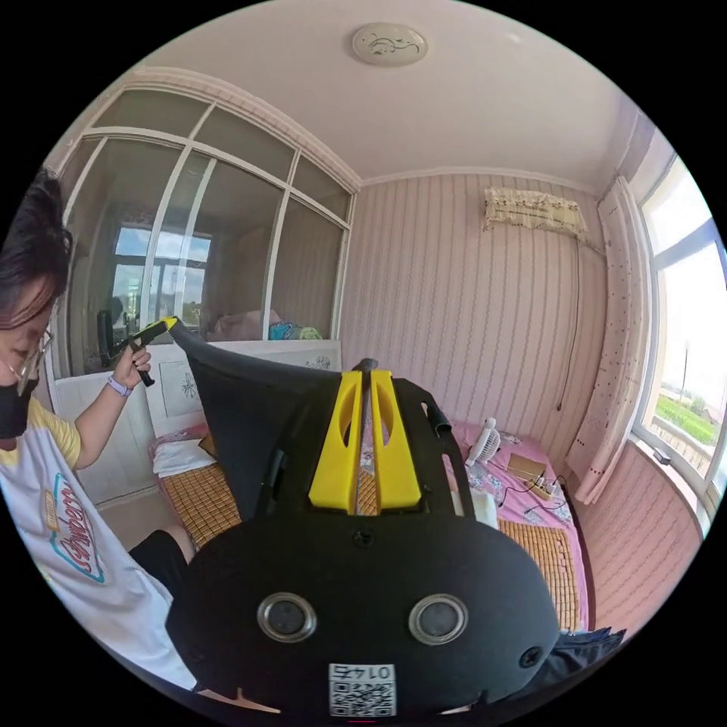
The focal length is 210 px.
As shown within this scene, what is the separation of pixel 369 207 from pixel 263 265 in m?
1.45

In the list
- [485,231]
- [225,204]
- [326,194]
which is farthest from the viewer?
[326,194]

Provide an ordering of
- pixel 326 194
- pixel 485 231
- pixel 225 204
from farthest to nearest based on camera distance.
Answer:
pixel 326 194
pixel 485 231
pixel 225 204

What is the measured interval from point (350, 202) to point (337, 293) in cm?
119.5

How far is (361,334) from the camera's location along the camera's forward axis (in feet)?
7.84

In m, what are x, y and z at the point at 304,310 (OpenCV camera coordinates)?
(-0.657, -0.658, 2.224)

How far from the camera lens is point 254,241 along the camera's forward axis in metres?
1.47

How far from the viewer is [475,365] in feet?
5.94

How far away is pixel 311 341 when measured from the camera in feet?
6.87

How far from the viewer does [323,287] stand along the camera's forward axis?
2.31 m

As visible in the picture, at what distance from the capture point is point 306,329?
223.7cm

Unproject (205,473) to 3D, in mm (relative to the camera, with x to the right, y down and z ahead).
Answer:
(-812, 524, 829)

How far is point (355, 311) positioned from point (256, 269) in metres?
1.18

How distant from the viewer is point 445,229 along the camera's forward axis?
1.71 metres

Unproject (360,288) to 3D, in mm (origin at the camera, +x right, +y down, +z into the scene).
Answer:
(-42, -929, 2303)

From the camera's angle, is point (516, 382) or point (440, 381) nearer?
point (516, 382)

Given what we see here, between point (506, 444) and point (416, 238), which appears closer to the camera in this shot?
point (506, 444)

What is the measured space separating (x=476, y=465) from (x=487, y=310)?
1.31 meters

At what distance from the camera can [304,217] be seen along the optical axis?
68.67 inches

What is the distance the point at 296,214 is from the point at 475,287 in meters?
1.83

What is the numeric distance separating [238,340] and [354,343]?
4.189ft

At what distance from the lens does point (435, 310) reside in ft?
6.34
